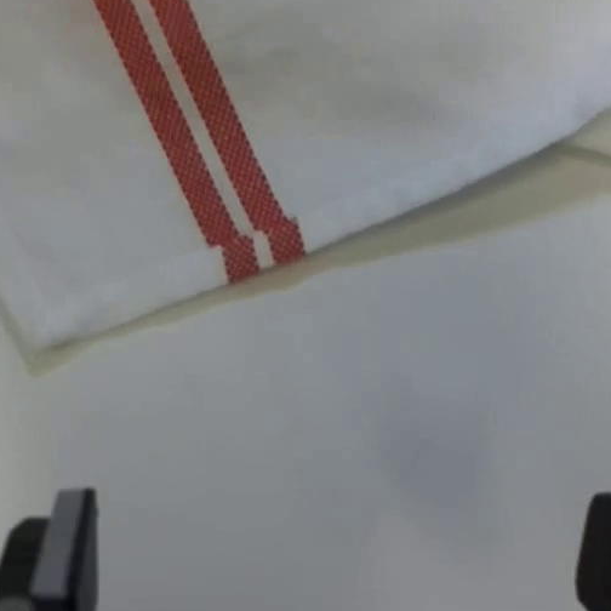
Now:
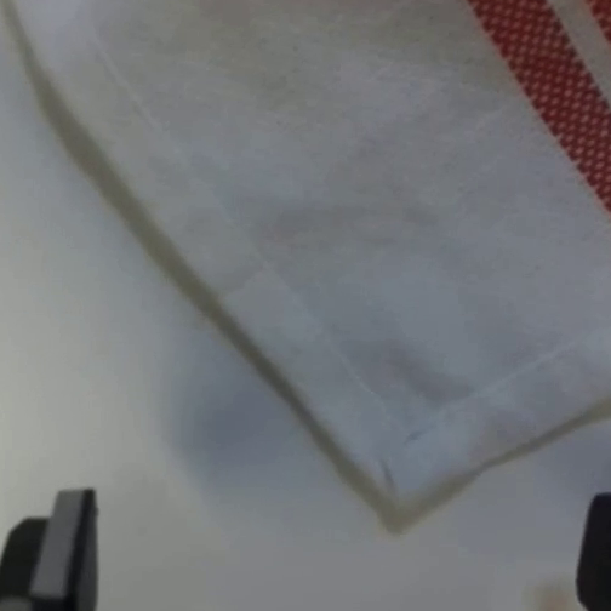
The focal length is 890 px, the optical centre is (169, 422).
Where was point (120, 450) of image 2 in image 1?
out of view
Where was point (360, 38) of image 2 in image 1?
[59, 55]
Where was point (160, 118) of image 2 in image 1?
out of view
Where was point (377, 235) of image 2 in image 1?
[50, 174]
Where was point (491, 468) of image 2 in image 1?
[94, 337]
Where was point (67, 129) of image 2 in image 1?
out of view
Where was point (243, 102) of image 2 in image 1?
out of view
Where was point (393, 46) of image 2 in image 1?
[76, 65]
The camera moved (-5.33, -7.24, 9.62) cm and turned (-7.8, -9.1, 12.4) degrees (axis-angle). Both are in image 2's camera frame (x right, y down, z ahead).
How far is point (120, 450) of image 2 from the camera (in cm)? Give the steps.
Match in image 1: out of view, so can't triangulate
Estimated depth ≈ 19.0 cm
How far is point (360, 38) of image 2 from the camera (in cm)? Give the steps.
Match in image 1: (59, 55)
Lens distortion: small
Without the rotation = (59, 55) rotated by (7.8, 9.1, -12.4) degrees = (104, -69)
Shift in x = 104 - 360 = -256 px
Pixels from centre = 104 - 169 = -65 px
Depth = (focal length · move right - pixels from centre · move ahead) / shift = (890 · (-5.33) - (-65) · 9.62) / (-256) = (-4743.7 - (-625.3)) / (-256) = -4118.4 / (-256) = 16.1 cm
